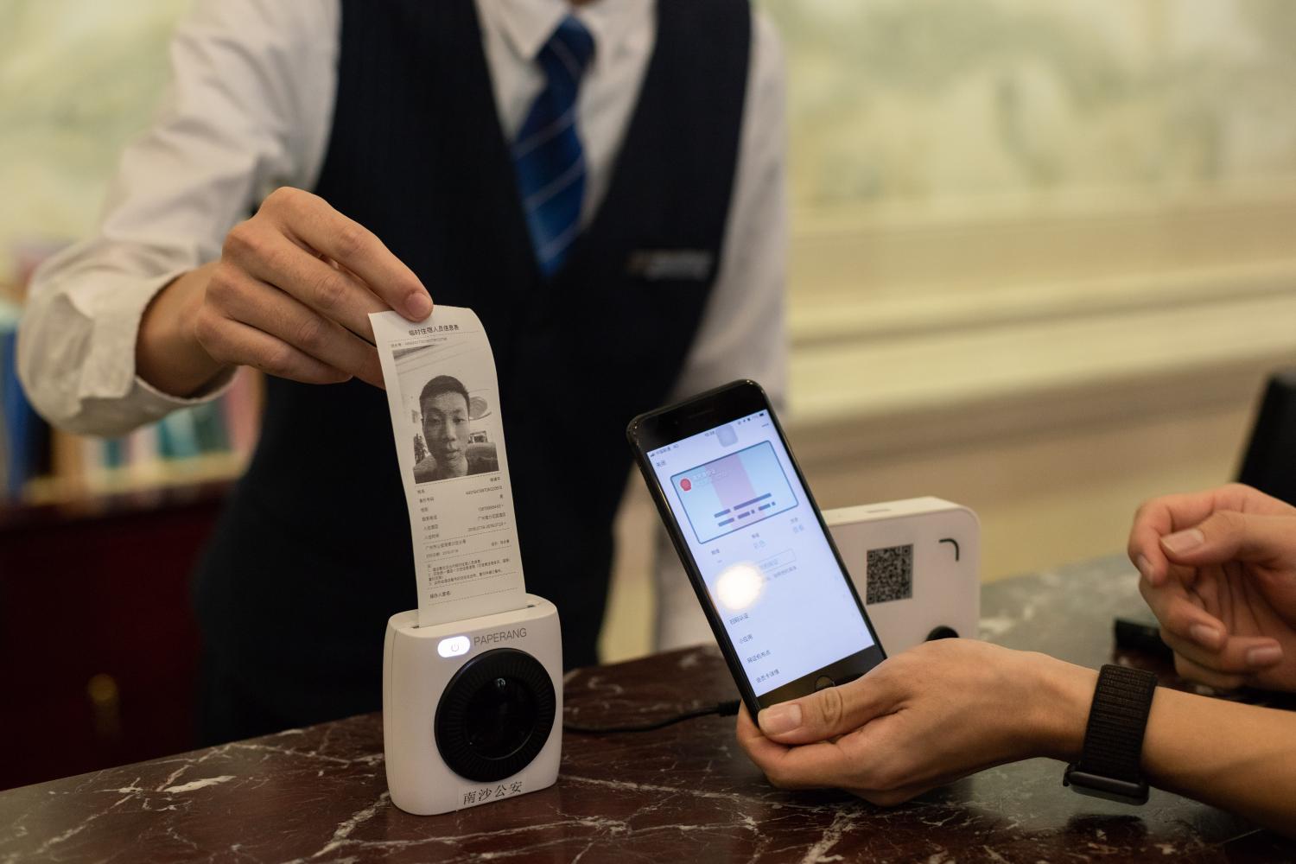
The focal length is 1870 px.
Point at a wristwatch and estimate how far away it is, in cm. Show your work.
Pixel: (1114, 737)
Endpoints: (1103, 797), (1127, 667)
Size in the image = sqrt((1127 - 1103)^2 + (797 - 667)^2) = 132 px
True size ≈ 6.0 cm
Distance from the camera = focal length * true size / size in the image = 1870 * 6.0 / 132 = 85.0 cm
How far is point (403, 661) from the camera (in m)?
0.845
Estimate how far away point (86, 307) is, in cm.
104.2
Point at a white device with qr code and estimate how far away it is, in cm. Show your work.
Pixel: (912, 566)
Endpoints: (860, 505), (972, 638)
Size in the image = sqrt((972 - 860)^2 + (638 - 505)^2) = 174 px
True size ≈ 9.1 cm
Distance from the camera = focal length * true size / size in the image = 1870 * 9.1 / 174 = 97.8 cm
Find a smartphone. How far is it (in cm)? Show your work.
Pixel: (753, 544)
Endpoints: (686, 402), (823, 687)
Size in the image = sqrt((823 - 686)^2 + (687 - 402)^2) = 316 px
True size ≈ 15.5 cm
Distance from the camera = focal length * true size / size in the image = 1870 * 15.5 / 316 = 91.7 cm
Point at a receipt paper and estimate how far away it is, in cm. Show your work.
Pixel: (453, 464)
Endpoints: (429, 316), (476, 614)
Size in the image = sqrt((476 - 429)^2 + (614 - 316)^2) = 302 px
True size ≈ 13.7 cm
Distance from the camera = focal length * true size / size in the image = 1870 * 13.7 / 302 = 84.8 cm
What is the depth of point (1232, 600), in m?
0.986
